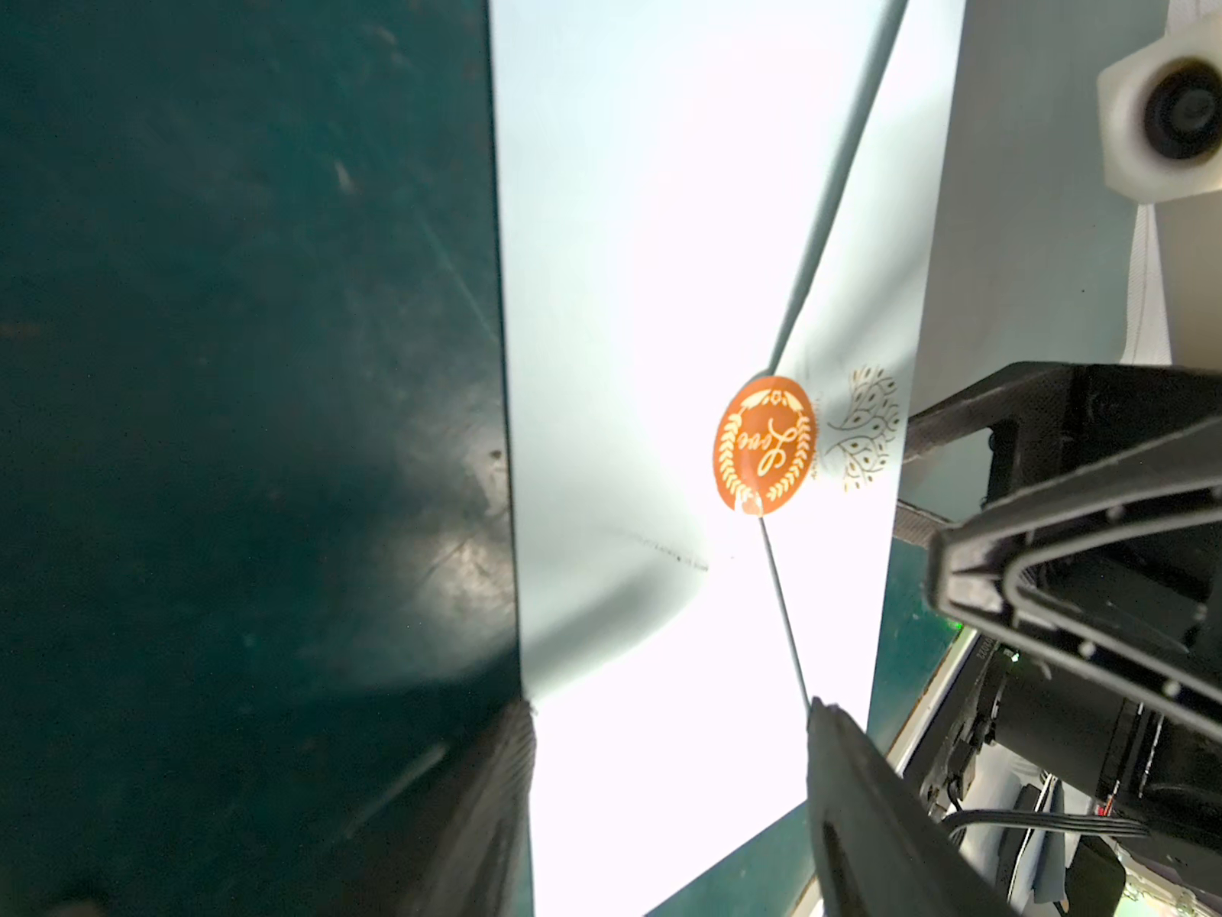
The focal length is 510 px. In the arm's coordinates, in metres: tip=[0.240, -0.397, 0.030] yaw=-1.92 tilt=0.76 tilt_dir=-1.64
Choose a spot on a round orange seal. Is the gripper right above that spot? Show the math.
Round orange seal: pixel (763, 443)
Going straight down, the gripper lands at: (612, 675)
Offset right in the picture ≈ 0.044 m
Offset up in the picture ≈ 0.040 m
Picture right, in the arm's axes = (cos(yaw), sin(yaw)) = (cos(-1.92), sin(-1.92)) = (-0.342, -0.940)
Picture up, in the arm's axes = (-sin(yaw), cos(yaw)) = (0.940, -0.342)
Move = offset right × picture right + offset up × picture up = 0.044 × (-0.342, -0.940) + 0.040 × (0.940, -0.342) = (0.023, -0.055) m
Target = tip + move = (0.240, -0.397) + (0.023, -0.055) = (0.263, -0.452) m
Length of the move = √(0.023² + (-0.055)²) = 0.060 m
Lined up (within 0.02 m)? 0.060 ≥ 0.02, so no
